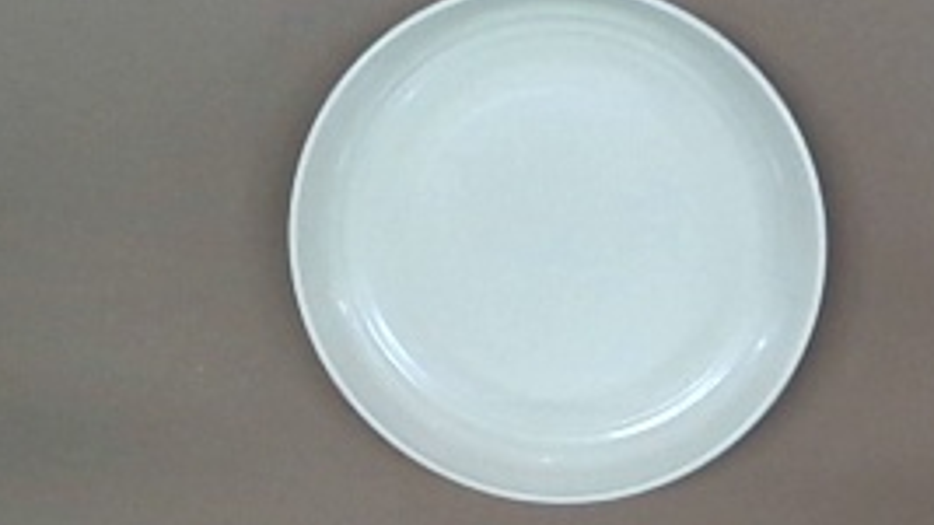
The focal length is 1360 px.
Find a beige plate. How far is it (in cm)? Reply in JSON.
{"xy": [554, 239], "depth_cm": 52.2}
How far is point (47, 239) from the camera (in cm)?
53.1
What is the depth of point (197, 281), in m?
0.535
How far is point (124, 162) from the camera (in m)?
0.521
